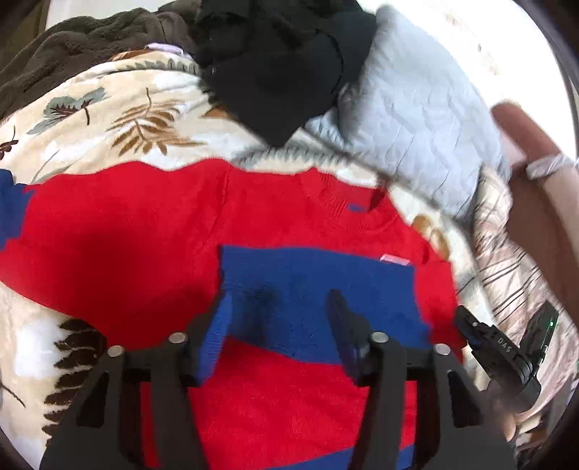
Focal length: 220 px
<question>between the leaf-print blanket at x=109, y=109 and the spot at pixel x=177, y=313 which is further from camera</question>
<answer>leaf-print blanket at x=109, y=109</answer>
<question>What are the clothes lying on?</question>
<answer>A bed with leaf-print bedding</answer>
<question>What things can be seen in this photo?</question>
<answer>A red and blue sweater, dark cloths, a pale blue quilted pillow, leaf-print bedding, other patterned fabric and black gripper fingers.</answer>
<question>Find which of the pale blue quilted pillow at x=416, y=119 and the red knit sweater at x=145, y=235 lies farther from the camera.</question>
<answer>pale blue quilted pillow</answer>
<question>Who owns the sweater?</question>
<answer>The photo can't show who owns the sweater, so I can't tell.</answer>
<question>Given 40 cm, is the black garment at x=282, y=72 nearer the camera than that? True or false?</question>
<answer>True</answer>
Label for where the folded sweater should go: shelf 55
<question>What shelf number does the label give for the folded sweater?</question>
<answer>The label gives shelf 55.</answer>
